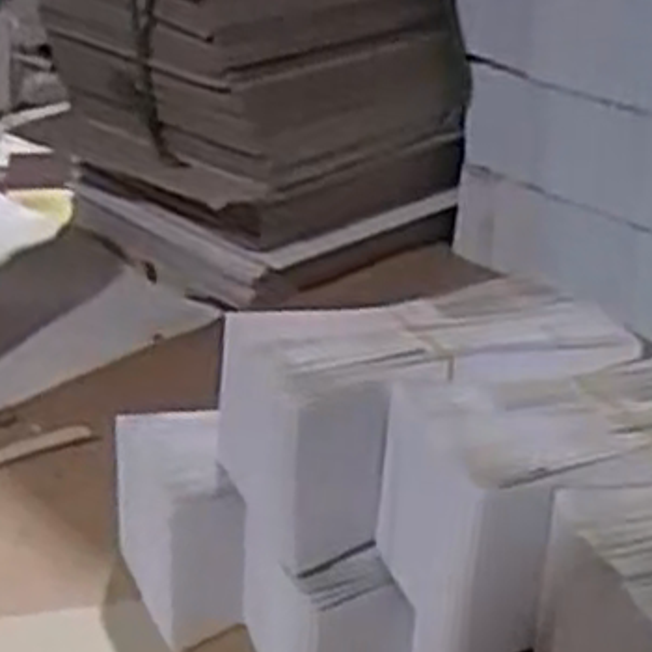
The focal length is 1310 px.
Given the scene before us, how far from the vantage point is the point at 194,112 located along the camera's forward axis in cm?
89.2

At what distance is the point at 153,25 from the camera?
892 mm

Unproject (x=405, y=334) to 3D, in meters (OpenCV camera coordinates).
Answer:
(0.034, 0.004, 0.574)

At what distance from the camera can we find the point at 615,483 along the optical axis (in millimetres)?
480

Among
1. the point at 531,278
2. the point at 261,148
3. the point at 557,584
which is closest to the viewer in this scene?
the point at 557,584

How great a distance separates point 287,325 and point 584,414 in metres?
0.13

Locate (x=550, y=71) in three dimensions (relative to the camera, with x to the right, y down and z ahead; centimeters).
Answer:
(15.3, -17.4, 91.1)

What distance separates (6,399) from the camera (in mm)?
798

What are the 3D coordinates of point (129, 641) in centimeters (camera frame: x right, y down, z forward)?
(-9.2, 14.8, 61.1)

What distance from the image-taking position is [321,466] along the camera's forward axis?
0.52 m

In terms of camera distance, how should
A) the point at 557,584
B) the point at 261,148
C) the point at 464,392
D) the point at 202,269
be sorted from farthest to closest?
the point at 202,269 > the point at 261,148 > the point at 464,392 > the point at 557,584

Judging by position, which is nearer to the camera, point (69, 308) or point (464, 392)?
point (464, 392)

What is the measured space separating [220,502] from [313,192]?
38.9 cm

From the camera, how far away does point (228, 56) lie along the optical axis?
2.782 ft

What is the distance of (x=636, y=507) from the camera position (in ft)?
1.55

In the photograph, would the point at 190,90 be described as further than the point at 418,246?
No

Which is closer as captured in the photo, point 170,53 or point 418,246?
point 170,53

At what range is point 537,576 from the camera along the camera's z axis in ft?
1.57

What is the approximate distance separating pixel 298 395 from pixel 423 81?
1.554 feet

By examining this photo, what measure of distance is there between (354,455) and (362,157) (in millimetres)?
477

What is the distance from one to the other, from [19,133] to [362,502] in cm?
67.9

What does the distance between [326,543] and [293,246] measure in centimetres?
40.8

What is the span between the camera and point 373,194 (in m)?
0.98
